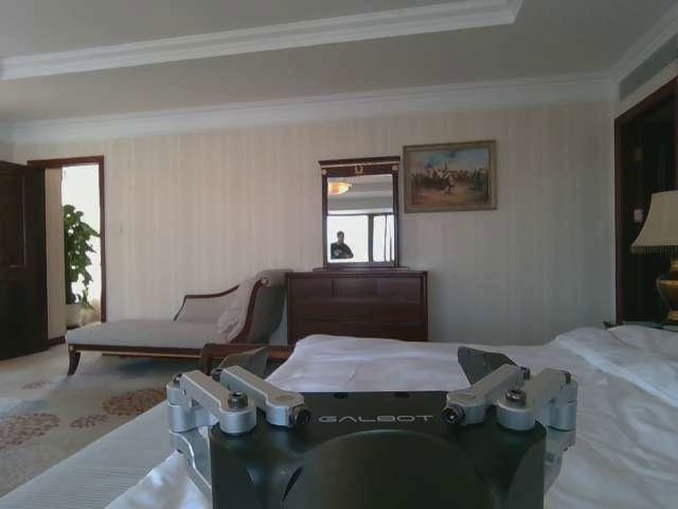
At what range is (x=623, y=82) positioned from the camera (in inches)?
127.45

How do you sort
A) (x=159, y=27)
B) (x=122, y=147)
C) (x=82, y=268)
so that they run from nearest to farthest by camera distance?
(x=159, y=27), (x=122, y=147), (x=82, y=268)

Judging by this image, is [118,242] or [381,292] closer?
[381,292]

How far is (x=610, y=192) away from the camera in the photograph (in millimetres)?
3420

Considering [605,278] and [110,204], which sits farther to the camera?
[110,204]

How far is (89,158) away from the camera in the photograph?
4.262 meters

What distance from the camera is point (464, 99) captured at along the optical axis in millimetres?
3613

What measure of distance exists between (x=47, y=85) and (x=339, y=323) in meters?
3.112

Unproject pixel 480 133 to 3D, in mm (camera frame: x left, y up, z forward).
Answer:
(-1216, 1098, 3598)

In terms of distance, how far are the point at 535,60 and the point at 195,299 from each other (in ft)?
11.680

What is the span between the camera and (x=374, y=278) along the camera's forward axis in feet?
10.869

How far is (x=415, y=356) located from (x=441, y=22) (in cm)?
228.7

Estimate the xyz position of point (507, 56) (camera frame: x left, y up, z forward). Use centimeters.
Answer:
(-125.9, 152.3, 310.3)

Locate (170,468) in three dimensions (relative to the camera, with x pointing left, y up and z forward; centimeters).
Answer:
(31.3, -38.4, 76.2)

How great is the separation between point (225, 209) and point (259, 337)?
1.358 m

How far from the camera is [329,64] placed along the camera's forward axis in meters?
3.174

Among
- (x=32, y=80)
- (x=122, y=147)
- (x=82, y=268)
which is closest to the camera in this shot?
(x=32, y=80)

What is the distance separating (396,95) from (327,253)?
60.58 inches

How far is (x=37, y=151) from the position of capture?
4370mm

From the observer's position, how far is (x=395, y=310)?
10.784 ft

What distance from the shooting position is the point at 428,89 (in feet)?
11.951

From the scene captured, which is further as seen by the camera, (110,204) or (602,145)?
(110,204)

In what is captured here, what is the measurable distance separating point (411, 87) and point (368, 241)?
1.394 meters
